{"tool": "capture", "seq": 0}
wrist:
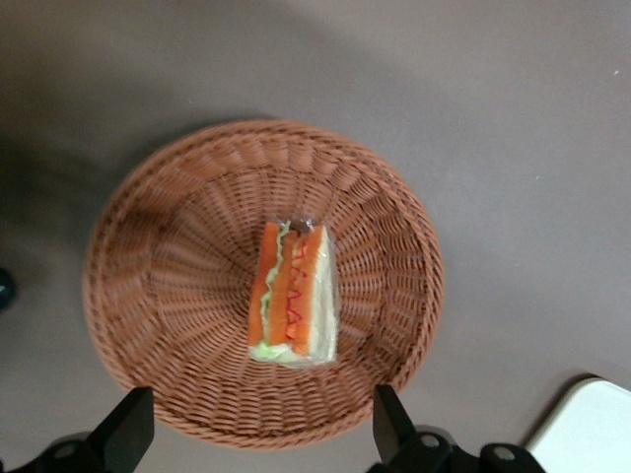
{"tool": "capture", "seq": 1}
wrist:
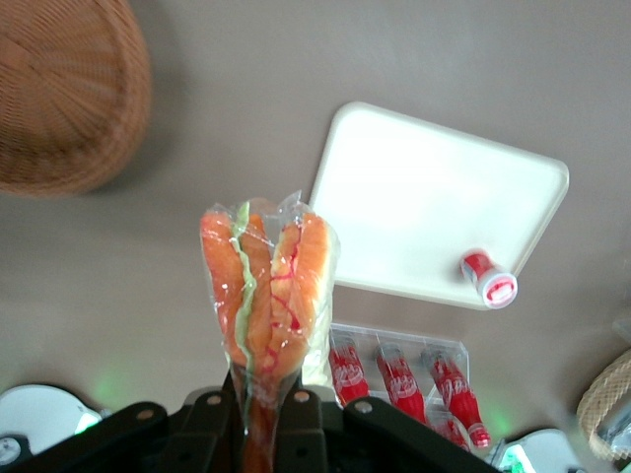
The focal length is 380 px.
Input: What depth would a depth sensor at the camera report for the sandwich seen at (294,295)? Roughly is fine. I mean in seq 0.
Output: 26 centimetres
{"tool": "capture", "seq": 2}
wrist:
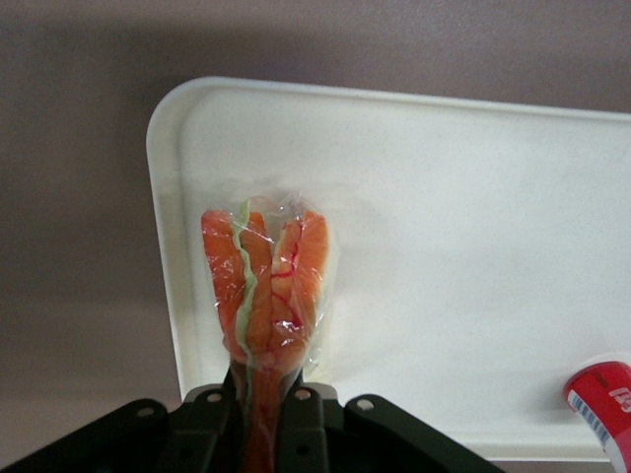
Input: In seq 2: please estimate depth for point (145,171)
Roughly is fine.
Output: 19 centimetres
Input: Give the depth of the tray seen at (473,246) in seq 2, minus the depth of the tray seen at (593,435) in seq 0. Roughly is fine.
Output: -24 centimetres
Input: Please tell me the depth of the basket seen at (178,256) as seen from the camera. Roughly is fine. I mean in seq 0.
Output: 33 centimetres
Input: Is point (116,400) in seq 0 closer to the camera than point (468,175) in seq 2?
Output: no
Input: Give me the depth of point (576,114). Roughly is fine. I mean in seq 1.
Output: 54 centimetres
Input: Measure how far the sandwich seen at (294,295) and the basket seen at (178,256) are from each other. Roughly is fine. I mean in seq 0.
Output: 13 centimetres
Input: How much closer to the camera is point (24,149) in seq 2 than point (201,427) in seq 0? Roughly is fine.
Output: 15 centimetres
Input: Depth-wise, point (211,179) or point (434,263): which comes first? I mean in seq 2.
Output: point (211,179)
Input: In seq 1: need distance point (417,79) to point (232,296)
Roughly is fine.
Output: 45 centimetres
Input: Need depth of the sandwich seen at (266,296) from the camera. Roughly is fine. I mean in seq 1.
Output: 14 centimetres
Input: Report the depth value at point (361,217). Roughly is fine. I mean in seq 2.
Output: 20 centimetres
